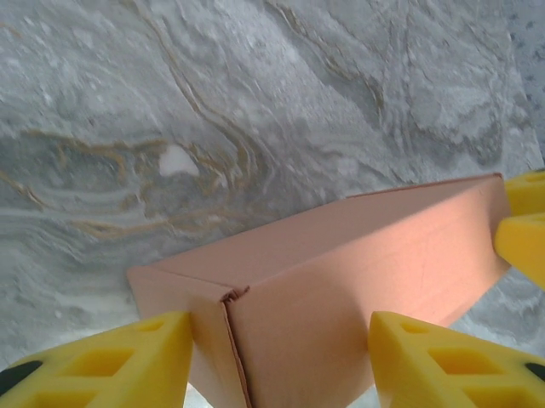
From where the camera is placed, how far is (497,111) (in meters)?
0.45

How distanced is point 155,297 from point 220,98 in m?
0.13

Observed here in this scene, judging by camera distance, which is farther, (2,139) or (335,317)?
(2,139)

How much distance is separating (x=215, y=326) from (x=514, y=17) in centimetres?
76.8

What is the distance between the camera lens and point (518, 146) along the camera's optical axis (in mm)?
469

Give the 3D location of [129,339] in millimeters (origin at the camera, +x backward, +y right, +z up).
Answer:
(-73, -32, -30)

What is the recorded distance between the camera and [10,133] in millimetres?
142

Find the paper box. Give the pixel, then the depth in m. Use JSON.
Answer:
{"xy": [358, 263], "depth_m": 0.096}

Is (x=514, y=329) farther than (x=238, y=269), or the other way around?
(x=514, y=329)

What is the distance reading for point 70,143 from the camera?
0.506 feet

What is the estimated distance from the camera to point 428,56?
368 millimetres

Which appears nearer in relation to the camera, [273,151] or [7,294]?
[7,294]

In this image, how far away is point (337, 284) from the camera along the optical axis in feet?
0.30

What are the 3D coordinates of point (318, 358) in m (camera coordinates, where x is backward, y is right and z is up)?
(-0.085, 0.011, -0.039)

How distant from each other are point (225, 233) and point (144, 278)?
2.57 inches

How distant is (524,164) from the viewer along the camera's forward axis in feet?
1.55

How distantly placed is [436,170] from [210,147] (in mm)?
241

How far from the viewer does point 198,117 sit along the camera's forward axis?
7.64 inches
